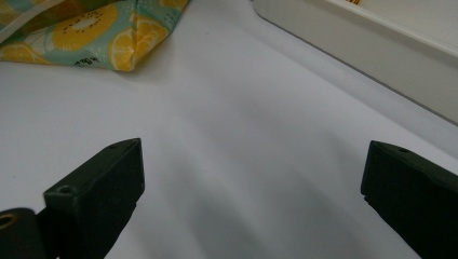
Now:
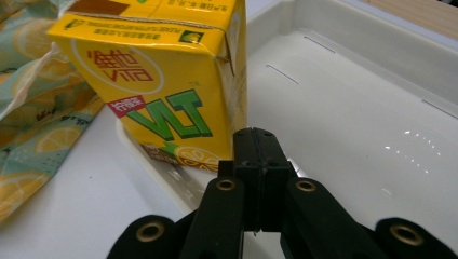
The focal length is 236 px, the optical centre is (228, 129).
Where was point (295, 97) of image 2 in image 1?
out of view
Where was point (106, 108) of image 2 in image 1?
out of view
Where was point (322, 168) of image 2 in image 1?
[433, 14]
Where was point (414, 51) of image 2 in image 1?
out of view
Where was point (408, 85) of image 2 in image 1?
out of view
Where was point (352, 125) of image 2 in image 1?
out of view
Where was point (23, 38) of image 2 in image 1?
out of view
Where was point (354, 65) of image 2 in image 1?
out of view
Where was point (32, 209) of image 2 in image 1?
[159, 59]
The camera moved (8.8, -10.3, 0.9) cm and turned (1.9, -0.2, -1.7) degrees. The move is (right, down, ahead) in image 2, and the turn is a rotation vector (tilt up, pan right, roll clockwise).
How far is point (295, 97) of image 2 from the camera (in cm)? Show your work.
Same point in image 1: out of view, so can't triangulate
Depth ≈ 19.7 cm
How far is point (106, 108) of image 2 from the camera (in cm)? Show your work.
Same point in image 1: out of view, so can't triangulate
Depth ≈ 20.1 cm
